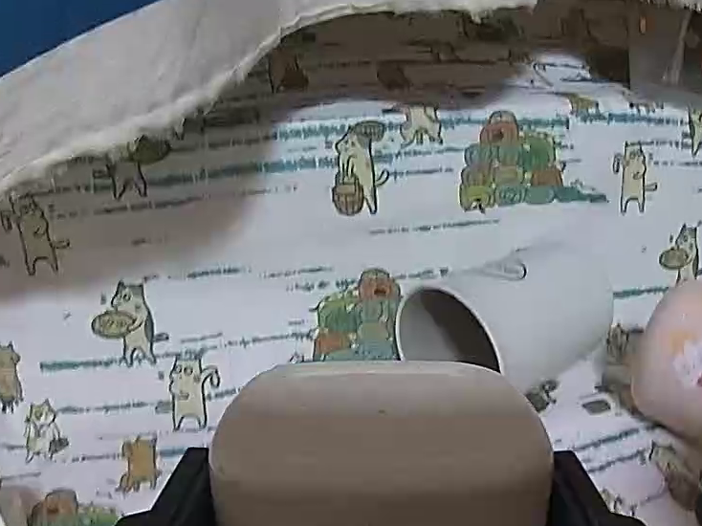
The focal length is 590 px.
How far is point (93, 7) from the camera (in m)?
0.179
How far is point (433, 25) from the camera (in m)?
0.453
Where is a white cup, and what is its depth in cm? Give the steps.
Position in the image: (523, 317)
Edge pixels: (485, 265), (529, 390)
Span in pixels = sqrt((529 - 485)**2 + (390 - 265)**2) = 133 px
True span ~ 7.0 cm
Distance from the camera = focal length * true span / span in pixels = 590 * 7.0 / 133 = 31.1 cm
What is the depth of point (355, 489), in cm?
9.6
